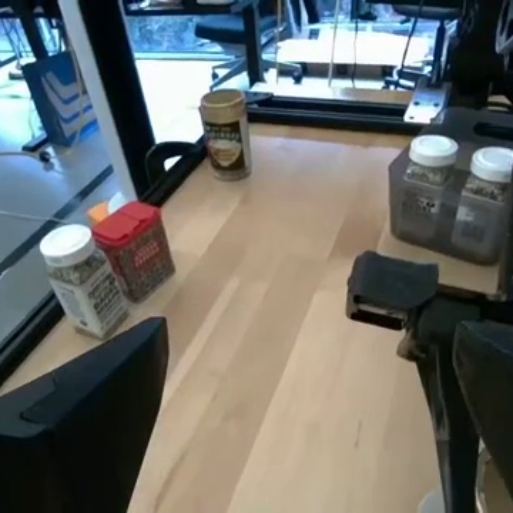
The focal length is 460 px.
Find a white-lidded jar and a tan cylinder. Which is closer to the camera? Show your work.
White-lidded jar: at (84, 282), depth ≈ 40.7 cm
Tan cylinder: at (223, 109), depth ≈ 59.0 cm
Depths: 40.7 < 59.0
Answer: white-lidded jar
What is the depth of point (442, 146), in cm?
44.8
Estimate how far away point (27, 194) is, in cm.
243.1
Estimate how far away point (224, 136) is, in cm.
61.2
